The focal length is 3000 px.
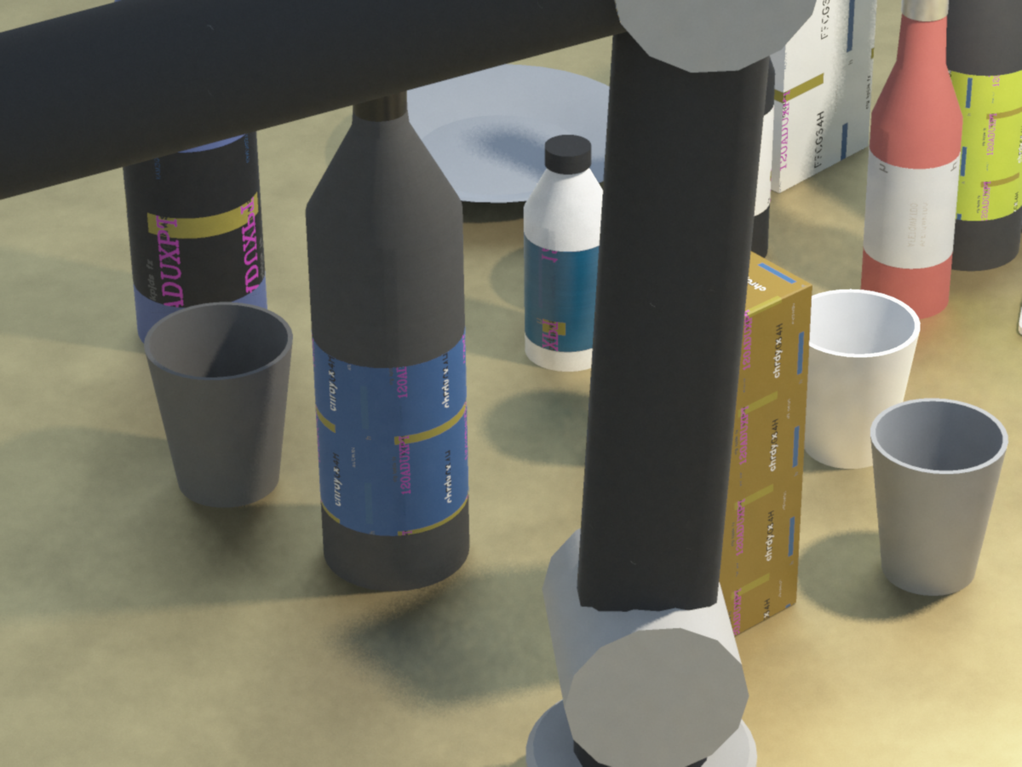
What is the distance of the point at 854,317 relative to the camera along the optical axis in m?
1.882

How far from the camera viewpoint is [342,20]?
1.295 meters

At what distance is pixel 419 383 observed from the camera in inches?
66.62

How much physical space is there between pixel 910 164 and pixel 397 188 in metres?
0.453

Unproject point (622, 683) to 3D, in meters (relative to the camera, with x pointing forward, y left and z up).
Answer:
(1.500, -0.056, -0.150)

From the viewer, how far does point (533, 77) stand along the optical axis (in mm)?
2286

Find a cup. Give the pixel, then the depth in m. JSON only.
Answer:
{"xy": [223, 412], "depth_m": 1.791}

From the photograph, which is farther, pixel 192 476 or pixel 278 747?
pixel 192 476

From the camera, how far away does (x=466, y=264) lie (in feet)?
6.846

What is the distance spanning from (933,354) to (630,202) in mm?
642

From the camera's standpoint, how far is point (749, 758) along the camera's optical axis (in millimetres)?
1579

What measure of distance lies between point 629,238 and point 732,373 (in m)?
0.095

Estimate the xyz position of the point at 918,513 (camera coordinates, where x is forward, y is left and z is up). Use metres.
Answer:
(1.718, -0.234, -0.074)

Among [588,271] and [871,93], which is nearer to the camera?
[588,271]

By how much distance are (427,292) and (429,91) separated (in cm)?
63.3

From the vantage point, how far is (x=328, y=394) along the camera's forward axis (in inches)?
67.34

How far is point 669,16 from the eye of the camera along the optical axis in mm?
1305

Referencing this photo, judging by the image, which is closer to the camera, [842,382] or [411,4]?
[411,4]
